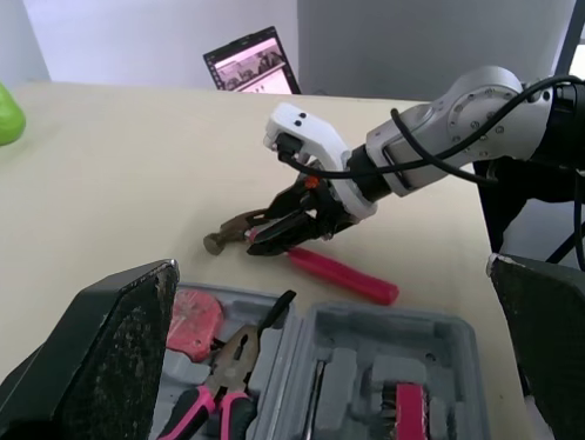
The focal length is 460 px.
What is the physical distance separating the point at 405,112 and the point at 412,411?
0.204 meters

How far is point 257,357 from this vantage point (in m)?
0.306

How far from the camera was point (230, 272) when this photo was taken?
0.396m

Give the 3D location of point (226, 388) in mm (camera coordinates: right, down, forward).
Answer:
(-41, 105, 287)

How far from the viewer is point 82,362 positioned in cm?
6.1

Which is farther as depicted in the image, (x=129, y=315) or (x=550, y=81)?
(x=550, y=81)

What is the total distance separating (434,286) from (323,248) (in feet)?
0.333

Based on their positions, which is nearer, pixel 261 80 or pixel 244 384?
pixel 244 384

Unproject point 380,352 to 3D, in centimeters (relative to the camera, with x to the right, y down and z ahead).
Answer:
(5.9, 8.9, 31.2)

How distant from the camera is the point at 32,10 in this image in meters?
0.848

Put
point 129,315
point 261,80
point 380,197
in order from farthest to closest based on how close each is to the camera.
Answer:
point 261,80 > point 380,197 > point 129,315

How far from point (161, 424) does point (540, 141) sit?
0.299 m

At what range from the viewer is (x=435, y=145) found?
1.054 feet

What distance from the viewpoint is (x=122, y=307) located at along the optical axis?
0.072m

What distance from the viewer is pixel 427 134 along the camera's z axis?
0.321 metres

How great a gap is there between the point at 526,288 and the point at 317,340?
9.56 inches

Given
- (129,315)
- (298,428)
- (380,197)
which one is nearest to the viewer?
(129,315)

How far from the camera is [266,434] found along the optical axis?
25.5 centimetres

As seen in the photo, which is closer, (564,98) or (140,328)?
(140,328)

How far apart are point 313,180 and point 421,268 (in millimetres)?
121

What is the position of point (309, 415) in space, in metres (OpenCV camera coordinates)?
(0.010, 0.116, 0.272)

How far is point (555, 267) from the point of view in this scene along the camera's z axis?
86 millimetres

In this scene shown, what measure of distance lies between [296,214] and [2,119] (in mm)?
451
